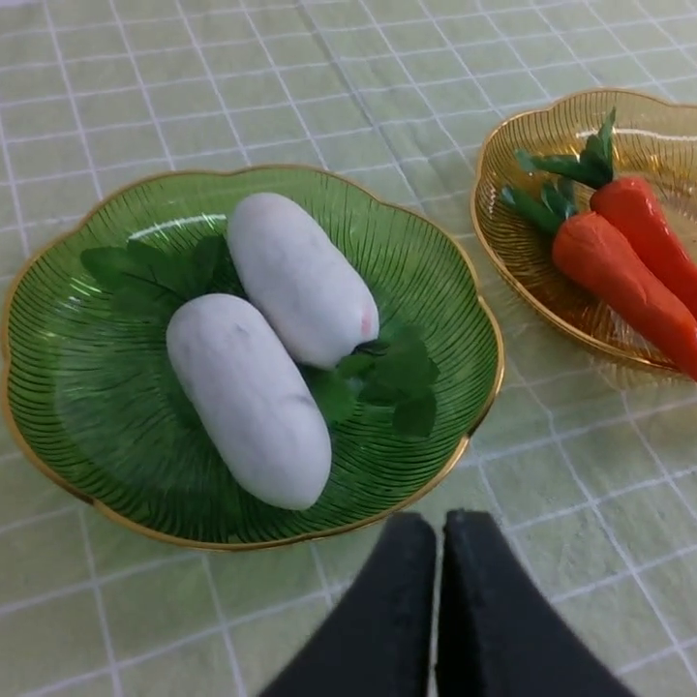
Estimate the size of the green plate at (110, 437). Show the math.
Real size ≈ 24.4 cm
Edge pixels: (3, 374), (502, 340)
Apparent size = √((502 − 3)² + (374 − 340)²) = 500 px
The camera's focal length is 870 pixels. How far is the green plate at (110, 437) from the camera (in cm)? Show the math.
Depth = focal length × real size ÷ apparent size = 870 × 24.4 ÷ 500 = 42.5 cm
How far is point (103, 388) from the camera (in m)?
0.453
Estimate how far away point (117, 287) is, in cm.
47.5
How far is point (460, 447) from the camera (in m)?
0.419
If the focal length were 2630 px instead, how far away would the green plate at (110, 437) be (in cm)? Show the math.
Depth = focal length × real size ÷ apparent size = 2630 × 24.4 ÷ 500 = 128.3 cm
